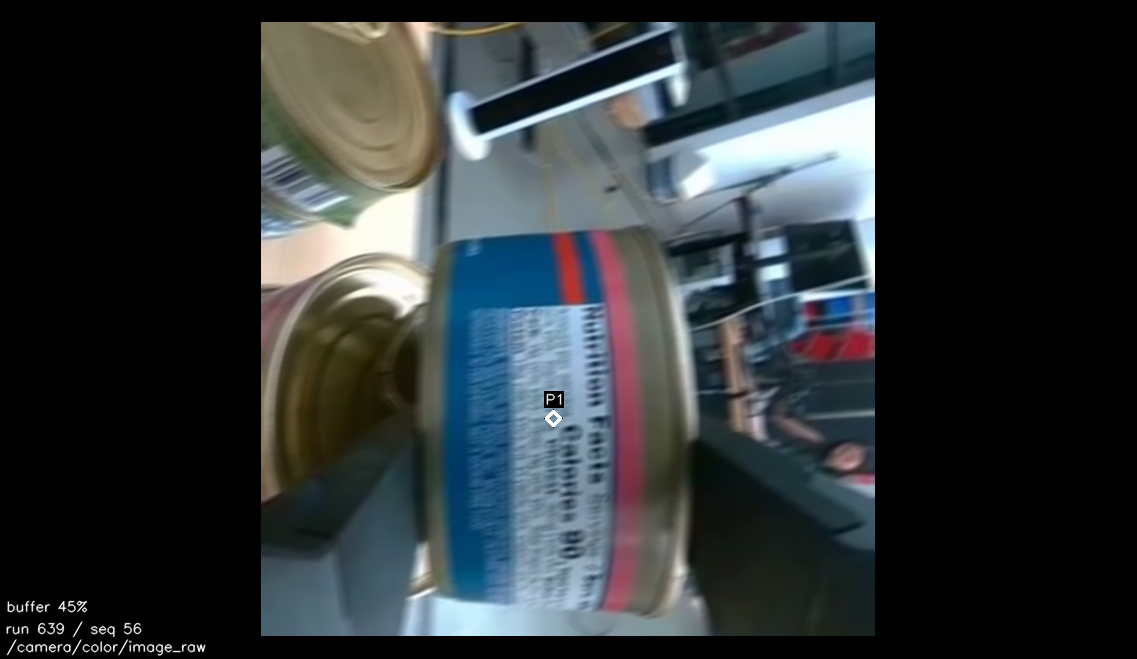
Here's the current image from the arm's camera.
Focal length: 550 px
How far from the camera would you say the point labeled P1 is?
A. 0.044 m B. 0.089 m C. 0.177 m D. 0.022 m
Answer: B
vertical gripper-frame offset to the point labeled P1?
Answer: 0.011 m up
